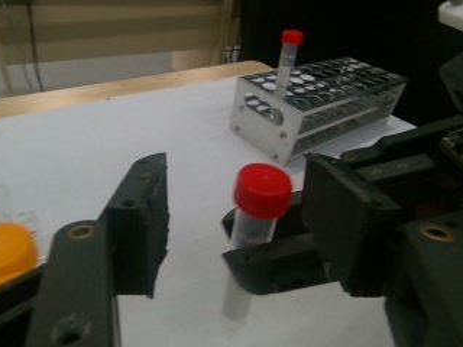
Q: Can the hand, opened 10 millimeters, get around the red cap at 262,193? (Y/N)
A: N.
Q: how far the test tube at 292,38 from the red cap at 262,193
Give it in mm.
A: 288 millimeters.
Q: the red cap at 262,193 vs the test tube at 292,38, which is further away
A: The test tube.
